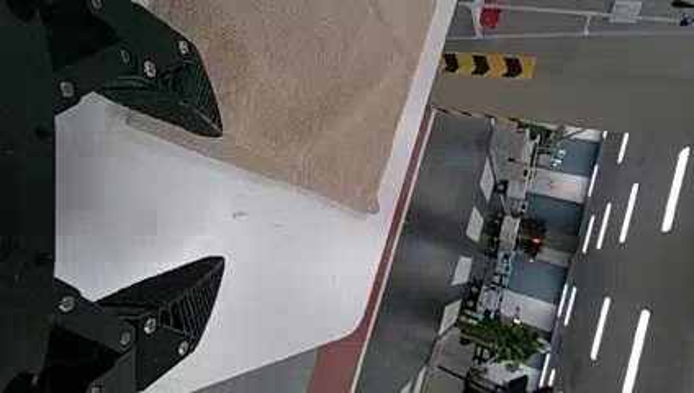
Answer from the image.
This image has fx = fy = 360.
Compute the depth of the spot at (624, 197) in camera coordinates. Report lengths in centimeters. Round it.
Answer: Close to 814 cm.
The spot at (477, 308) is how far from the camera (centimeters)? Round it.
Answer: About 886 cm from the camera.
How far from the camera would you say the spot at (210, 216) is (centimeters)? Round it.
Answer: The camera is 25 cm from the spot at (210, 216).
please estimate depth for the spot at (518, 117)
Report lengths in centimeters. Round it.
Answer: Depth: 266 cm.
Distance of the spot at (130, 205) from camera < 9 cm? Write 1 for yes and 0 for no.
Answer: 0
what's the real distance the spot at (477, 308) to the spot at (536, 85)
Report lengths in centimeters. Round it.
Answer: The distance is about 782 cm.
